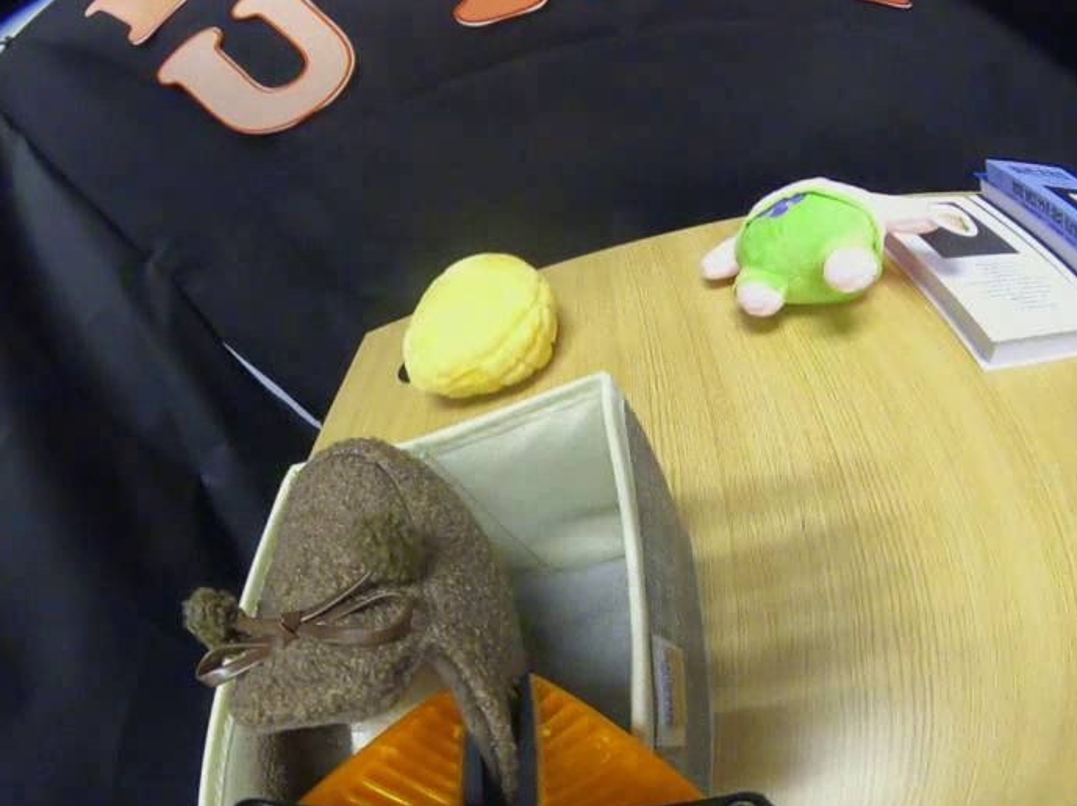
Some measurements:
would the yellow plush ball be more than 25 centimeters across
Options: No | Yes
No
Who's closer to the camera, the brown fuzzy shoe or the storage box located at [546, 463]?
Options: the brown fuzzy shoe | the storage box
the brown fuzzy shoe
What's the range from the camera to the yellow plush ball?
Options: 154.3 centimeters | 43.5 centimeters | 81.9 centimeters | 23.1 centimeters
43.5 centimeters
